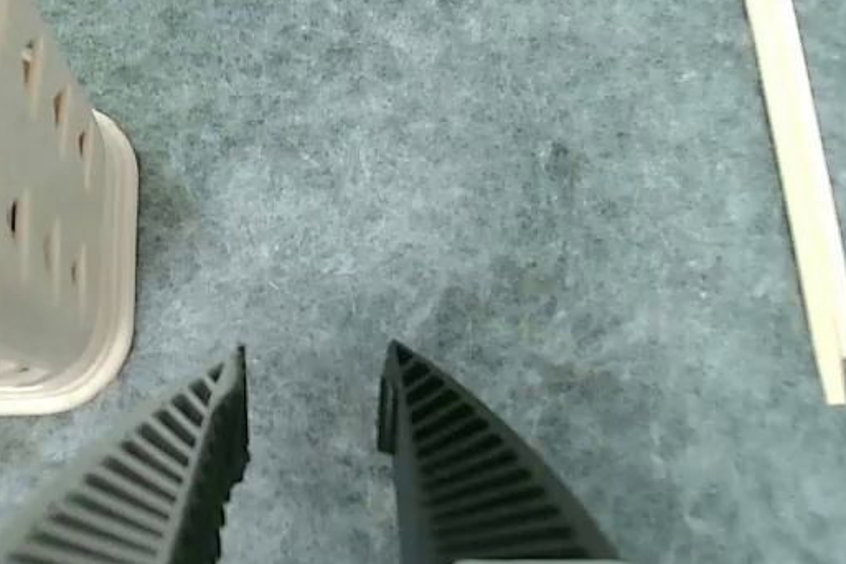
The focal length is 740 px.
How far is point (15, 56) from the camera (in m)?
0.110
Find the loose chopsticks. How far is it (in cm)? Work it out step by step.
Pixel: (795, 137)
Opposite edges: (771, 133), (818, 123)
Apparent size = √((818 - 771)² + (133 - 123)²) = 48 px
Actual size ≈ 1.1 cm
Distance from the camera = focal length · actual size / apparent size = 740 · 1.1 / 48 = 17.0 cm
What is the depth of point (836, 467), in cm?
15.6
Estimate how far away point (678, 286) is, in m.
0.166
